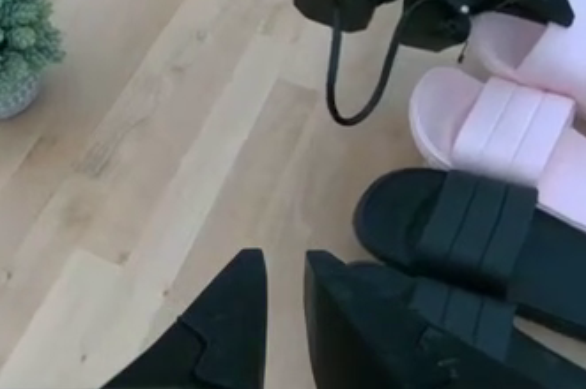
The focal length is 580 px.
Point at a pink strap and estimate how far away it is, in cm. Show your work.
Position in the image: (519, 119)
Opposite edges: (466, 119), (554, 145)
Apparent span = sqrt((554 - 466)**2 + (145 - 119)**2) = 92 px
Actual span ~ 7.2 cm
Distance = focal length * actual span / apparent span = 580 * 7.2 / 92 = 45.4 cm
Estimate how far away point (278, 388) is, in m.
0.458
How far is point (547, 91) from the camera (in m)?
0.490
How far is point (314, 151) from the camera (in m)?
0.568
